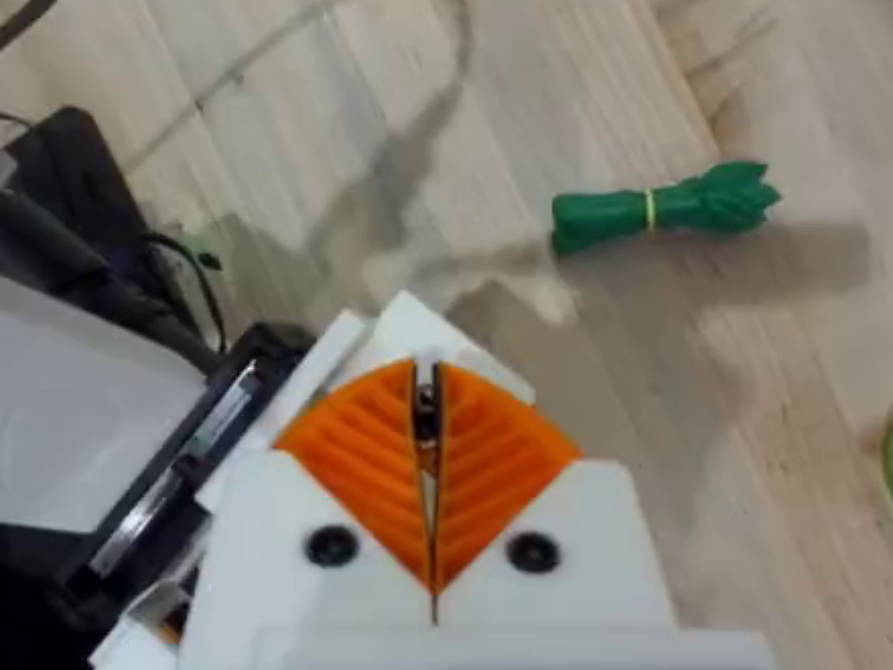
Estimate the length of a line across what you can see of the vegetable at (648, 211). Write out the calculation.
Actual size ≈ 9.8 cm
Edges: (552, 227), (776, 190)
Size in pixels = sqrt((776 - 552)^2 + (227 - 190)^2) = 227 px
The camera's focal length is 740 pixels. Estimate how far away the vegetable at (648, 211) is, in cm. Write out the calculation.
Depth = focal length * actual size / size in pixels = 740 * 9.8 / 227 = 31.9 cm
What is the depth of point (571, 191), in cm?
37.0
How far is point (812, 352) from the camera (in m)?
0.355
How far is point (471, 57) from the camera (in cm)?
37.2
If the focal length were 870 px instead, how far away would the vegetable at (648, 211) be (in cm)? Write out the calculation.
Depth = focal length * actual size / size in pixels = 870 * 9.8 / 227 = 37.6 cm
